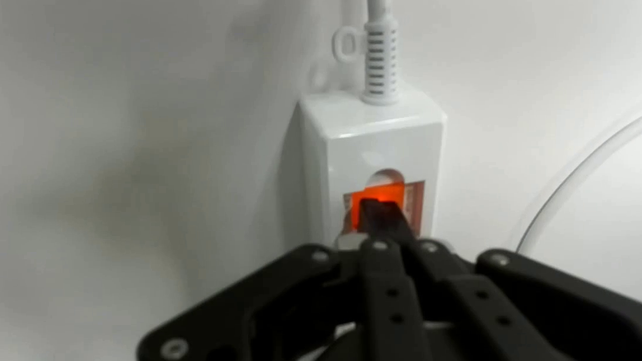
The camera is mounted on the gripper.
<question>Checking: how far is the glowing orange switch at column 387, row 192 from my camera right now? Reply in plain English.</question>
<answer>The depth at the glowing orange switch at column 387, row 192 is 6.7 inches.</answer>
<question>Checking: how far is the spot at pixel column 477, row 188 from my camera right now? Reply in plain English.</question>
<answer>The depth at the spot at pixel column 477, row 188 is 9.0 inches.</answer>
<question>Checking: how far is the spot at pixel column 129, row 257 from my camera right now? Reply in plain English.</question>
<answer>The depth at the spot at pixel column 129, row 257 is 7.9 inches.</answer>
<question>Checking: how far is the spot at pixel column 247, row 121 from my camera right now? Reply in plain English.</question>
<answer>The depth at the spot at pixel column 247, row 121 is 7.1 inches.</answer>
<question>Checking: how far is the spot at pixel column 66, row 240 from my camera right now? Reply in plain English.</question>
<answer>The depth at the spot at pixel column 66, row 240 is 7.4 inches.</answer>
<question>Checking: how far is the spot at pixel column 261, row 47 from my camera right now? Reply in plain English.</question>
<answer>The depth at the spot at pixel column 261, row 47 is 6.6 inches.</answer>
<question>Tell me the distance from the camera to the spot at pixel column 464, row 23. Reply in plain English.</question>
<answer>Along the camera's viewing axis, the spot at pixel column 464, row 23 is 7.1 inches out.</answer>
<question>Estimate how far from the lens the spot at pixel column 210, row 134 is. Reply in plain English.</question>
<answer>The camera sees the spot at pixel column 210, row 134 at a depth of 7.1 inches.</answer>
